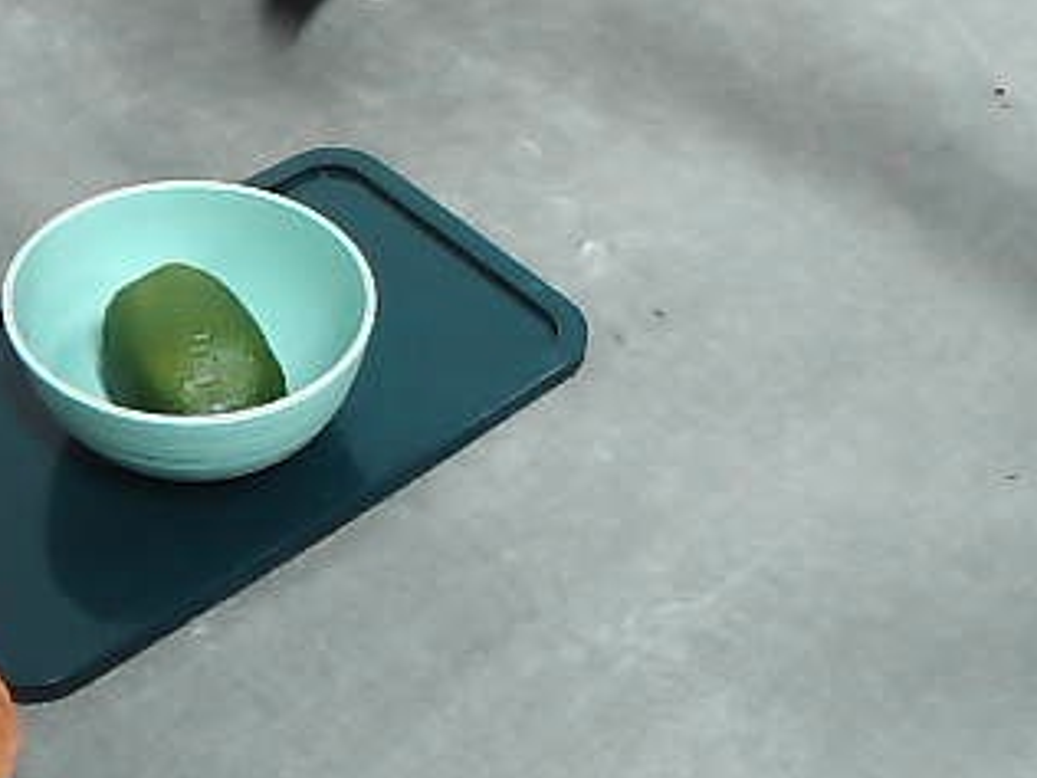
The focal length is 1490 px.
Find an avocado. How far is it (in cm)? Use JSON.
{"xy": [191, 346], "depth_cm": 50.1}
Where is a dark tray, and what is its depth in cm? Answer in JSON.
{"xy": [454, 339], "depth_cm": 57.5}
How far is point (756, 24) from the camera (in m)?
0.752
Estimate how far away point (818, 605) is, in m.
0.508
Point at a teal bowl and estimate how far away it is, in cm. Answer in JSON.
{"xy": [67, 346], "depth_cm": 51.8}
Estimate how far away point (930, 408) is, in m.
0.579
